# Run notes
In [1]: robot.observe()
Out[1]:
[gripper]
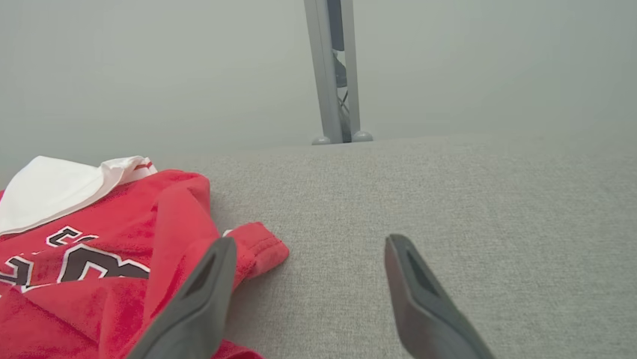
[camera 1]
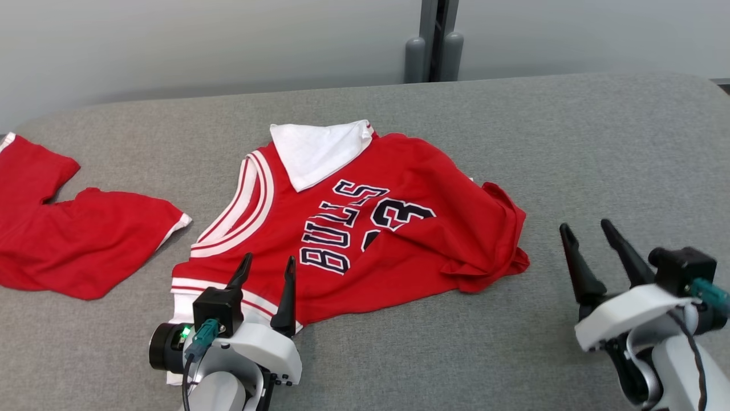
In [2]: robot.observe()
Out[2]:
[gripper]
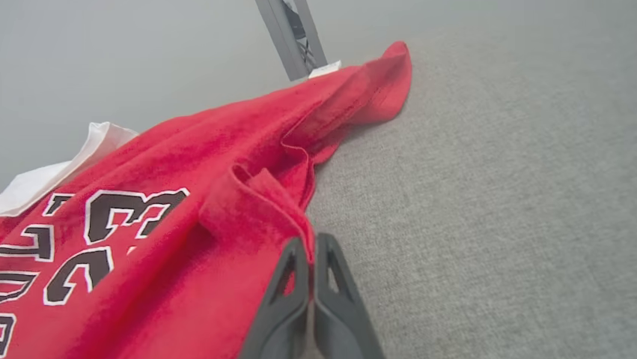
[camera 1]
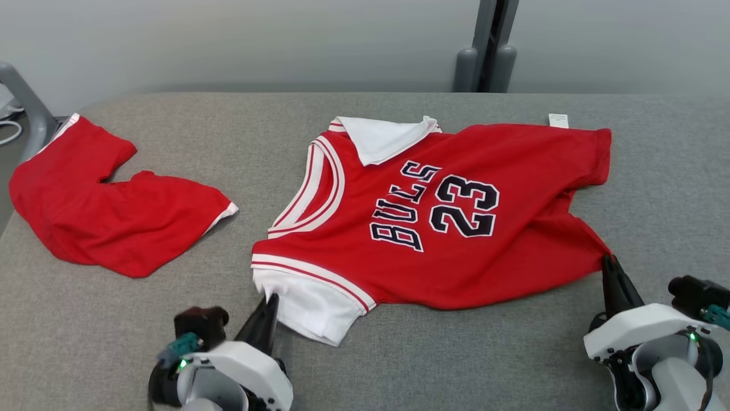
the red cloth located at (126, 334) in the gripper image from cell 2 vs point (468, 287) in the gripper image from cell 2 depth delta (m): 0.020
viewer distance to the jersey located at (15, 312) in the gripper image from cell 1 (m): 0.197
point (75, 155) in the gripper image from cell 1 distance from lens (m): 0.736
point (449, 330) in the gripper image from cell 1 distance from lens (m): 0.073
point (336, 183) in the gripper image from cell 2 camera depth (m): 0.196
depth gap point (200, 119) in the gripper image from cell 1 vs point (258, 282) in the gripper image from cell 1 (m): 0.462
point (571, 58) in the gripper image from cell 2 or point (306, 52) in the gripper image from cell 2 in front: point (571, 58) in the gripper image from cell 2
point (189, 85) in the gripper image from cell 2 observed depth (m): 0.624
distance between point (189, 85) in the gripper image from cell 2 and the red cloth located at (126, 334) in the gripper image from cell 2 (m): 0.541
